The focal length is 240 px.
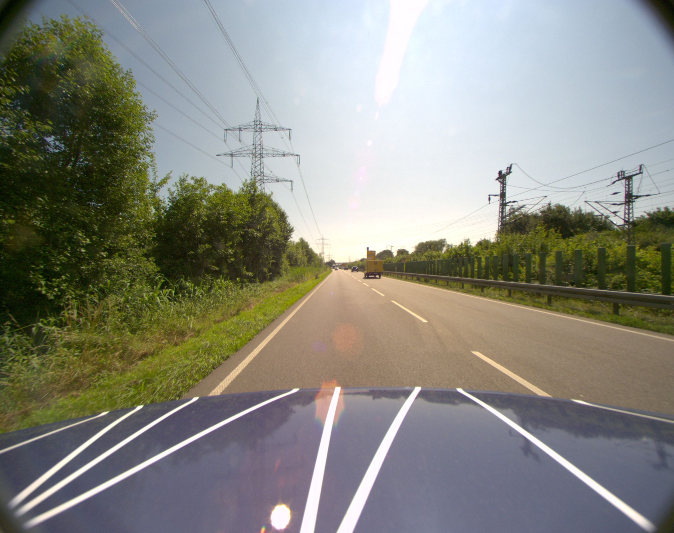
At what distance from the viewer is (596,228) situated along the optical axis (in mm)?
39568

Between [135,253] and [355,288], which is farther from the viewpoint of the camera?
[355,288]

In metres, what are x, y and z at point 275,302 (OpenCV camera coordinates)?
(-2.92, 1.55, 11.05)

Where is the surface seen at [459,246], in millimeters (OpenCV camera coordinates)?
(11294, -2132, 22007)

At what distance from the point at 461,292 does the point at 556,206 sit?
158 ft

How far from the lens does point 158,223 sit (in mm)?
9743

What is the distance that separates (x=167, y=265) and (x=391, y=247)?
70.6 metres

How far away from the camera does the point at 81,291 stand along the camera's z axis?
263 inches

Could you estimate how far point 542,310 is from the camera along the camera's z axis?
26.4ft

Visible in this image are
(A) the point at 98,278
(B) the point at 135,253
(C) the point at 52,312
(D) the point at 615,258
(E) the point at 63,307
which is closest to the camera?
(C) the point at 52,312

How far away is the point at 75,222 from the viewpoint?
5389 mm

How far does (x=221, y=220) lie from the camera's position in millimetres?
11959

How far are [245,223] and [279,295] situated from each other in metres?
4.98

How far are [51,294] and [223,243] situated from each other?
8182 mm

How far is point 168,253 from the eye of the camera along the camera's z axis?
40.1ft

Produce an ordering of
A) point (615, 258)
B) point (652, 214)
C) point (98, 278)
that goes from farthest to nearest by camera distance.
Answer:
point (652, 214) → point (615, 258) → point (98, 278)

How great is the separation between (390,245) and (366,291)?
62749 millimetres

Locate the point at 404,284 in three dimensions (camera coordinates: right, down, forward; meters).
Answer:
(5.73, 1.30, 20.61)

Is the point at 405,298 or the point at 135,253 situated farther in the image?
the point at 405,298

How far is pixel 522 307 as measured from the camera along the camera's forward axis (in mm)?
8828

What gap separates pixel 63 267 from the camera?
5.08m

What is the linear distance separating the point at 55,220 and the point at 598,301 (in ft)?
44.5

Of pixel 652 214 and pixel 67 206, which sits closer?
pixel 67 206
